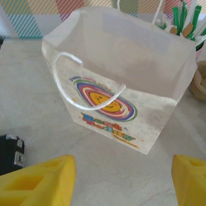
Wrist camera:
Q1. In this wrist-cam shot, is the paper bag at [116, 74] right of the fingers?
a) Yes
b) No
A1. b) No

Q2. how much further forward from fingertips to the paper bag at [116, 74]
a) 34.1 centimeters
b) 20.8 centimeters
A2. a) 34.1 centimeters

